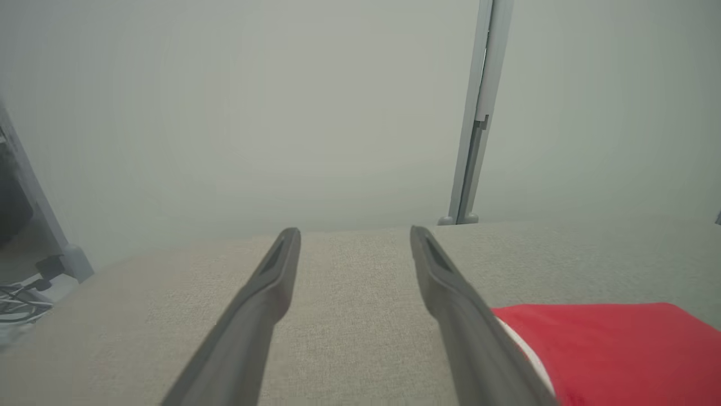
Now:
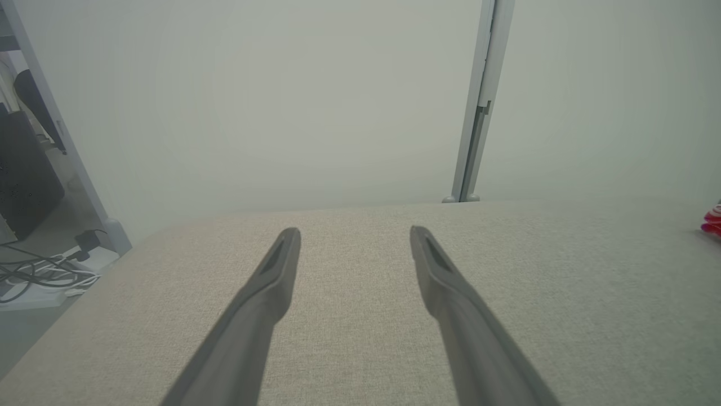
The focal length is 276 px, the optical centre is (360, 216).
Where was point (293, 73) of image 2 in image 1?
[276, 84]
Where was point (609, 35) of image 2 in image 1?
[608, 47]
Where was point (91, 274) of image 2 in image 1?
[50, 305]
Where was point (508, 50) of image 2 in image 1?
[506, 62]
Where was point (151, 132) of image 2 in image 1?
[116, 148]
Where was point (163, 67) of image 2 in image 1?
[130, 76]
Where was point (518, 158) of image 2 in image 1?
[518, 175]
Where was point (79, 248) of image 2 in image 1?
[39, 276]
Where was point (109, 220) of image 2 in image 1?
[69, 246]
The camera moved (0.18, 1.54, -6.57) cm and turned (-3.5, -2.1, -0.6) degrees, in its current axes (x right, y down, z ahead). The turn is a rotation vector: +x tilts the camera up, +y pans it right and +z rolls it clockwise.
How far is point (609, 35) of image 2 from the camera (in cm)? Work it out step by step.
Match in image 1: (608, 47)
Lens distortion: too large to triangulate
Depth by eye ~ 62.8 cm
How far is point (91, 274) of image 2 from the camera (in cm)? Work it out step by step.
Match in image 1: (50, 305)
Lens distortion: too large to triangulate
Depth by eye ~ 84.8 cm
